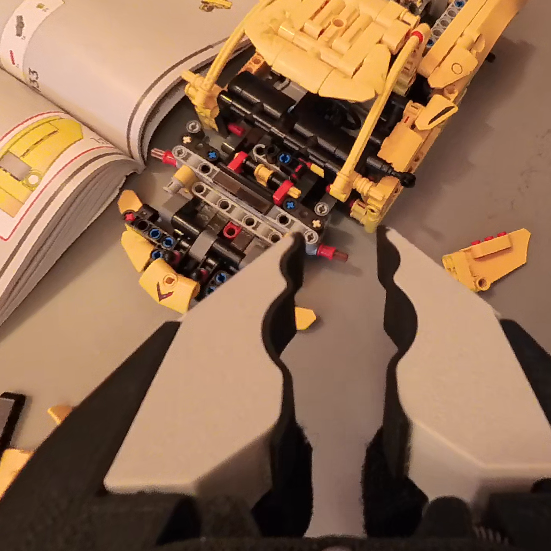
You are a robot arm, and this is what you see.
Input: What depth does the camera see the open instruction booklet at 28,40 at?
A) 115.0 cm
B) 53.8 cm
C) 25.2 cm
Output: C)
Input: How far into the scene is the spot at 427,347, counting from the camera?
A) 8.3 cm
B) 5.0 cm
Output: A)
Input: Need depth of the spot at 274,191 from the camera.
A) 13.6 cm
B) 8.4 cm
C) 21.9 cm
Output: C)
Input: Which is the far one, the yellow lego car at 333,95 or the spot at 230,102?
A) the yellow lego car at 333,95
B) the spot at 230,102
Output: B)
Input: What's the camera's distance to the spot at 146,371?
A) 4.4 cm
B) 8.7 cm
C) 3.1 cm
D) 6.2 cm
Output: B)
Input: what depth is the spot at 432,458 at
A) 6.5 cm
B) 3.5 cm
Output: A)
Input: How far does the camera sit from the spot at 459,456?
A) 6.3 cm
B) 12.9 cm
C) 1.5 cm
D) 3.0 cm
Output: A)
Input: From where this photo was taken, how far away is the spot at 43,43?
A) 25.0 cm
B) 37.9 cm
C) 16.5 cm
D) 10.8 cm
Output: A)
